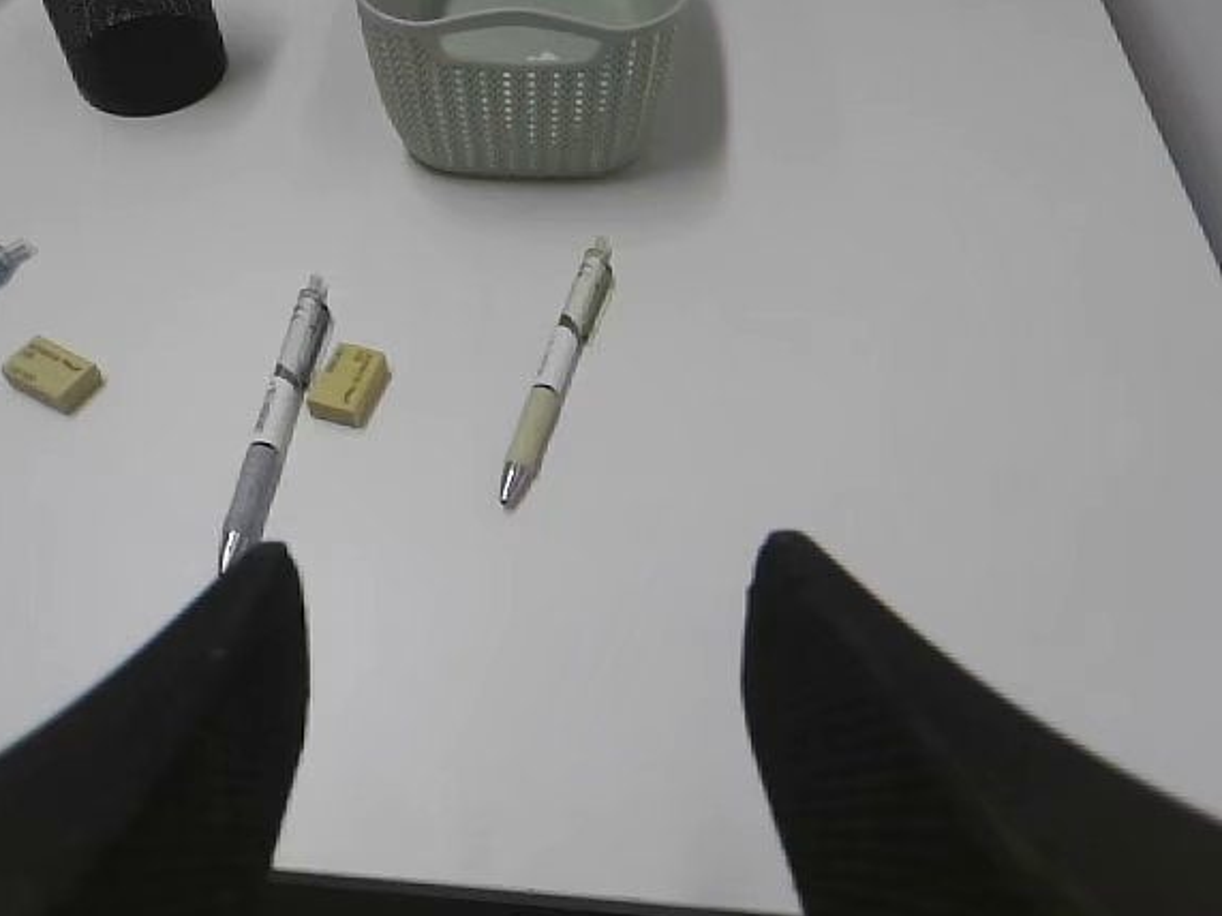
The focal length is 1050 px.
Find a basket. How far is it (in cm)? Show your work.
Position in the image: (521, 43)
Edges: (369, 52), (670, 52)
Size in the image = 670 - 369 = 301 px
Physical size ≈ 13.1 cm
Distance = focal length × physical size / size in the image = 1050 × 13.1 / 301 = 45.7 cm
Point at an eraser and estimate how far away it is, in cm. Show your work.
Position in the image: (345, 397)
Edges: (332, 419), (367, 349)
Size in the image = √((367 - 332)² + (419 - 349)²) = 78 px
Physical size ≈ 3.3 cm
Distance = focal length × physical size / size in the image = 1050 × 3.3 / 78 = 44.4 cm
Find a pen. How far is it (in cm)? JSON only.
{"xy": [591, 285], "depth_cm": 44.8}
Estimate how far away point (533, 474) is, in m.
0.399
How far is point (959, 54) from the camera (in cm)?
56.3
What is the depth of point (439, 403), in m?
0.422
